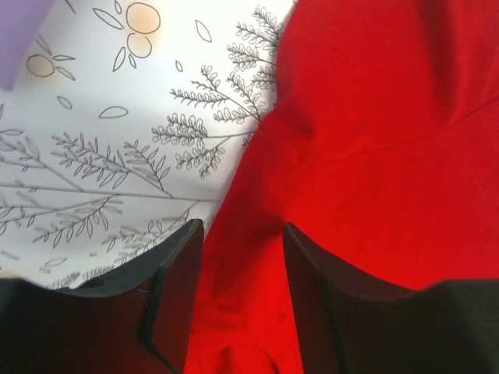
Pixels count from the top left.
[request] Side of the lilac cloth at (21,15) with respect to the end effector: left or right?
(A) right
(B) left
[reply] B
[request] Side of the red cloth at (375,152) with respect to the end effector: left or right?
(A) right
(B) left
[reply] A
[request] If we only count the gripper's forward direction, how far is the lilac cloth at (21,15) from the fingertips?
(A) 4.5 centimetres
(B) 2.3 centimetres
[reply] B
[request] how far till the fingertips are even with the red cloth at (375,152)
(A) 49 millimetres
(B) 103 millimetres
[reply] A
